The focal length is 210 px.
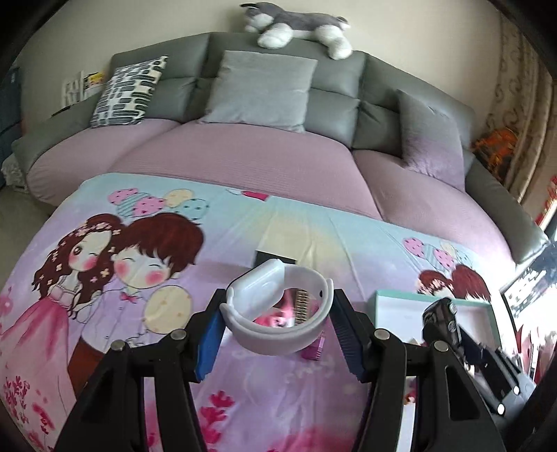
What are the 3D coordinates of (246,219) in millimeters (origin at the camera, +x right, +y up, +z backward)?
(-51, 34, -348)

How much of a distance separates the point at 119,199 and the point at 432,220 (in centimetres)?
75.3

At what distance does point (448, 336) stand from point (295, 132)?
778 mm

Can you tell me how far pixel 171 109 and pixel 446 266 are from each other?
121.2 centimetres

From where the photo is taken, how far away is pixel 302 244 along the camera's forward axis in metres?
0.327

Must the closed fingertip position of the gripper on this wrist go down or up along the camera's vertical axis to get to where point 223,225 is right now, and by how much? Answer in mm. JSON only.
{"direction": "up", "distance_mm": 56}

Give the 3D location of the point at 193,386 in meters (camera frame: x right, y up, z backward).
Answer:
(-0.085, -0.149, -0.166)

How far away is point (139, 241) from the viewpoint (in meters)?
0.277

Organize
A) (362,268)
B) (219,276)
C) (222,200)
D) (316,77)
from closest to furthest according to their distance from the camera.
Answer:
(219,276) < (362,268) < (222,200) < (316,77)

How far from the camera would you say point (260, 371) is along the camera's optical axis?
0.633ft

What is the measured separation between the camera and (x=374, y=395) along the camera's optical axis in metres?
0.048

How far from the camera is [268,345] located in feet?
0.320

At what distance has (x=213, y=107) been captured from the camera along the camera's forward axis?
26.99 inches

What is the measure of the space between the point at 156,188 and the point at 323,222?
33.7 cm

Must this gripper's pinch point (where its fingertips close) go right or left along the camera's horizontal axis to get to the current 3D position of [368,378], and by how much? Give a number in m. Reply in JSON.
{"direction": "right", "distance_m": 0.036}

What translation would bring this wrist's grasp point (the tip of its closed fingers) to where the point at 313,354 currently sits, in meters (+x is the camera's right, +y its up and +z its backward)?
(0.040, -0.092, -0.079)

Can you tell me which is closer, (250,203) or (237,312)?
(237,312)

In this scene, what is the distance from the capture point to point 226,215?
1.141 ft

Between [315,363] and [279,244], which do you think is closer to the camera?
[315,363]

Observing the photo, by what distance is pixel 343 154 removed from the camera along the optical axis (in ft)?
2.311

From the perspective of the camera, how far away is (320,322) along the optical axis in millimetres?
100

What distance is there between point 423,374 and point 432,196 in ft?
2.363

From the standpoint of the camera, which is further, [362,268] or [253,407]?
[362,268]

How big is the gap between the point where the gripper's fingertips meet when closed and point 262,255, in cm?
12.4

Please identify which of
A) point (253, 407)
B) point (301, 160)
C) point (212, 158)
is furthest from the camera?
point (301, 160)

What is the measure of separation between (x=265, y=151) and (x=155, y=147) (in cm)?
34.6

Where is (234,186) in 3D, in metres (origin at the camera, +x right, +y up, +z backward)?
(-0.092, 0.114, -0.440)
